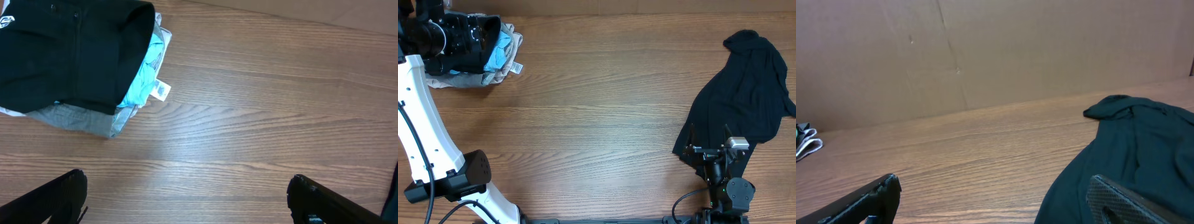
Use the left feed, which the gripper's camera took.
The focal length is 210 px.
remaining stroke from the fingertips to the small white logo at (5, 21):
25.3 cm
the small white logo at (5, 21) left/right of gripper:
left
